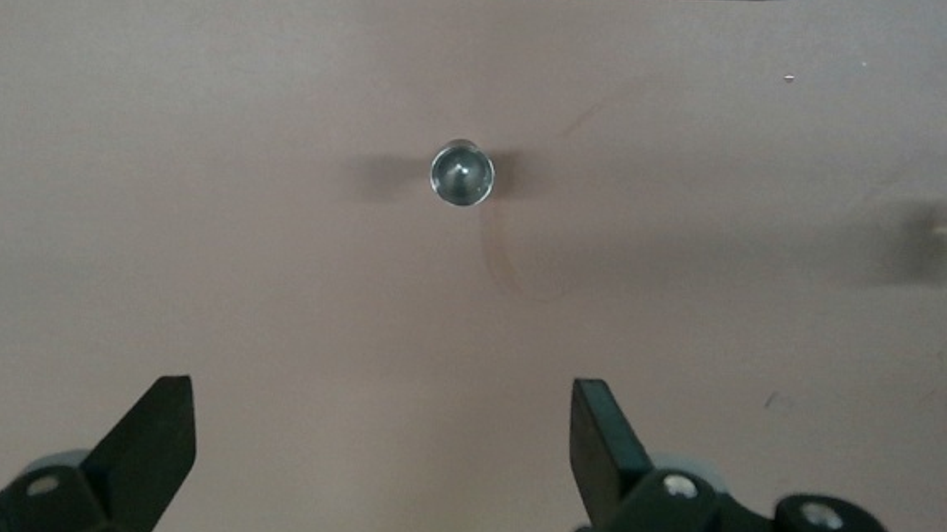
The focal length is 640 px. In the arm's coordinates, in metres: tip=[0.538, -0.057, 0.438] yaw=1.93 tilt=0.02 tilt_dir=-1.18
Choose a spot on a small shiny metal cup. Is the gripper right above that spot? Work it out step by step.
Small shiny metal cup: at (462, 171)
Spot straight below the gripper: (424, 198)
Error right in the picture ≈ 0.032 m
Error up in the picture ≈ 0.035 m
Picture right, in the arm's axes = (cos(yaw), sin(yaw)) = (cos(1.93), sin(1.93)) = (-0.352, 0.936)
Picture up, in the arm's axes = (-sin(yaw), cos(yaw)) = (-0.936, -0.352)
Move = error right × picture right + error up × picture up = 0.032 × (-0.352, 0.936) + 0.035 × (-0.936, -0.352) = (-0.044, 0.018) m
Goal = tip + move = (0.538, -0.057) + (-0.044, 0.018) = (0.494, -0.039) m
Distance to move = √((-0.044)² + 0.018²) = 0.048 m
Lined up (within 0.02 m)? 0.048 ≥ 0.02, so no
